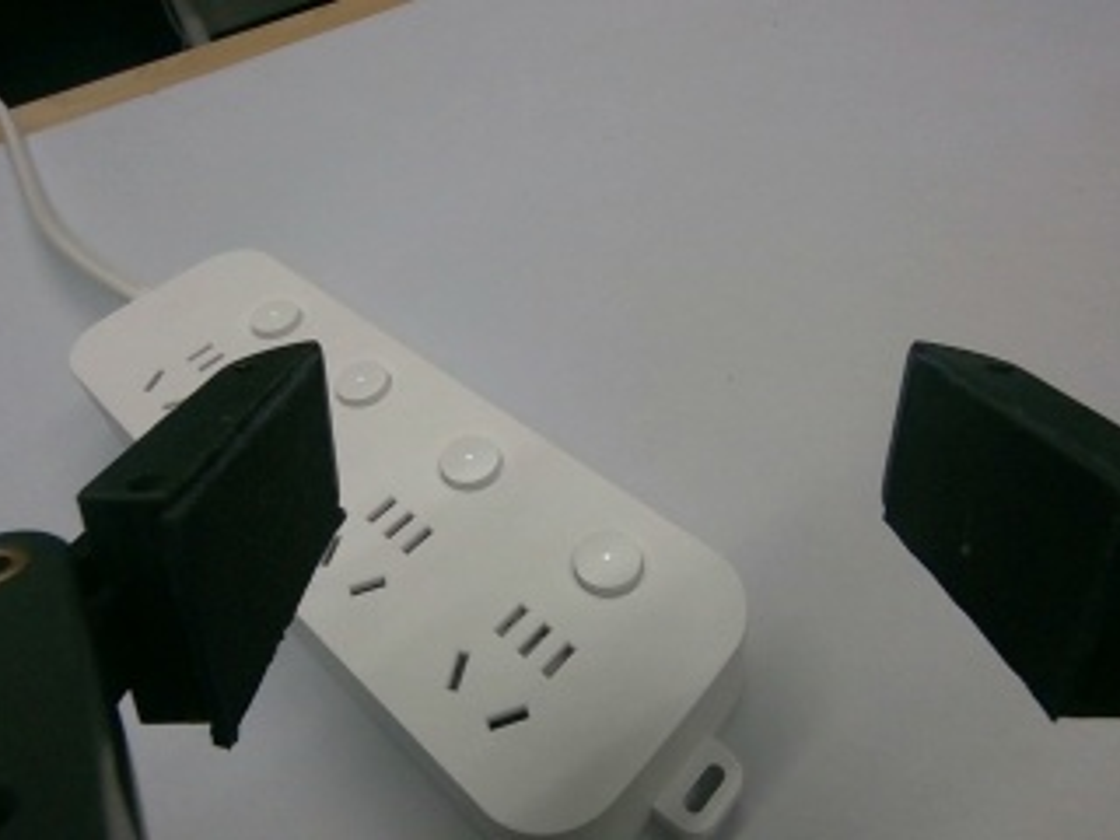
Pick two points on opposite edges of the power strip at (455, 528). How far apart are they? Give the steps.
Actual span ~ 6.9 cm
Edge pixels: (322, 653), (548, 443)
Span in the image = sqrt((548 - 322)**2 + (653 - 443)**2) = 309 px
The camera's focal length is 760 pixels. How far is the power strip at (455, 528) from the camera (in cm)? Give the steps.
Distance = focal length * actual span / span in the image = 760 * 6.9 / 309 = 17.0 cm
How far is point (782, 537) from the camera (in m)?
0.196
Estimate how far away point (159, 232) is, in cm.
32.4
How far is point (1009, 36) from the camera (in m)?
0.370
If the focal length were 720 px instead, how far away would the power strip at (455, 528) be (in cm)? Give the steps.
Distance = focal length * actual span / span in the image = 720 * 6.9 / 309 = 16.1 cm
